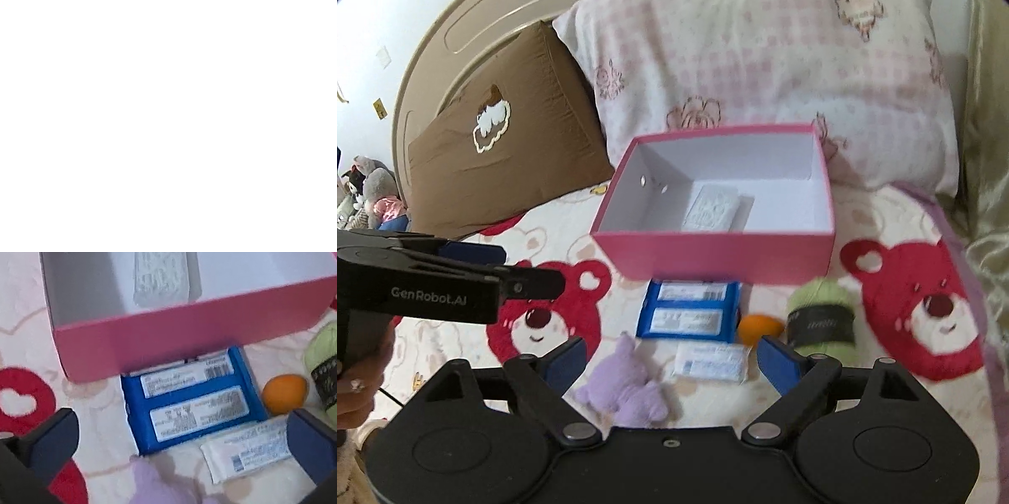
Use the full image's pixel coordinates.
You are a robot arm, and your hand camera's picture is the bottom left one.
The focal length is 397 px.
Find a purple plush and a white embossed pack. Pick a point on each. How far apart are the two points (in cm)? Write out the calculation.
Purple plush: pixel (169, 488), depth: about 30.3 cm
White embossed pack: pixel (164, 269), depth: about 43.3 cm
Gap across the image: about 19.4 cm
Depth gap = 43.3 - 30.3 = 13.0 cm
Total distance = sqrt(gap across the image^2 + depth gap^2) = sqrt(19.4^2 + 13.0^2) = 23.4 cm
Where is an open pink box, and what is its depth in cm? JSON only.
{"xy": [201, 335], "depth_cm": 36.6}
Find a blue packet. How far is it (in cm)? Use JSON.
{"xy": [193, 406], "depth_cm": 36.2}
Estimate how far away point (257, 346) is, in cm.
42.5
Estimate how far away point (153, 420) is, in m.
0.355
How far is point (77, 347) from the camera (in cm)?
31.7
